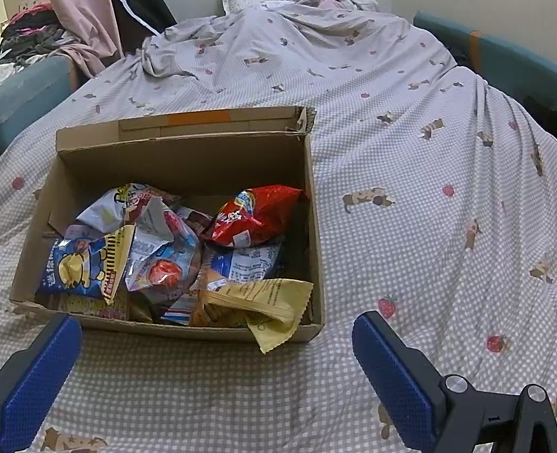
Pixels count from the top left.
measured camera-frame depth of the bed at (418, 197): 44.1 centimetres.
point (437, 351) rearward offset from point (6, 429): 22.7 centimetres.
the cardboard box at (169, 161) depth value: 33.7 centimetres.
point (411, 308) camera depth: 32.7 centimetres.
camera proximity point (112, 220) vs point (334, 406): Point (334, 406).
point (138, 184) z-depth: 35.3 centimetres.
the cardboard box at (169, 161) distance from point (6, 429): 31.9 centimetres.
